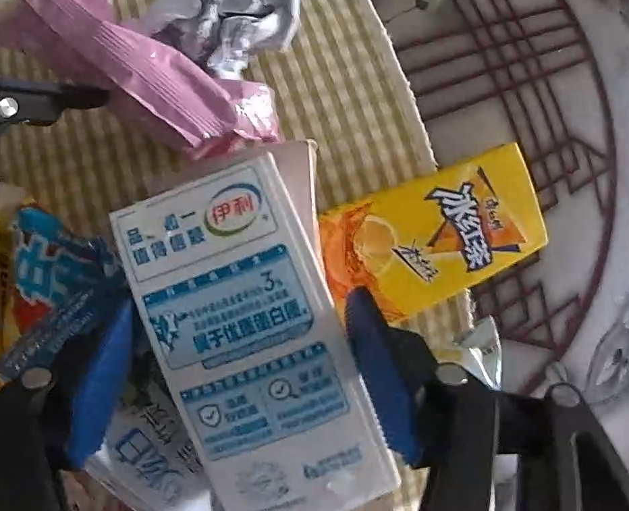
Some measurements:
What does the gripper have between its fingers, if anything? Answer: A white carton with blue printing is between the gripper's fingers.
Out of the blue-and-white milk carton at pixel (254, 345) and the yellow drink carton at pixel (442, 238), which one is the farther away? Answer: yellow drink carton
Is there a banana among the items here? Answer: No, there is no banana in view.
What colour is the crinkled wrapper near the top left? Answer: Pink
Need to know the nearer one: the point at (399, 506) or the point at (37, 226). Answer: point at (37, 226)
When you look at this photo, can you tell me which of the two, the point at (402, 101) or the point at (227, 240), is positioned farther away from the camera that took it? Answer: point at (402, 101)
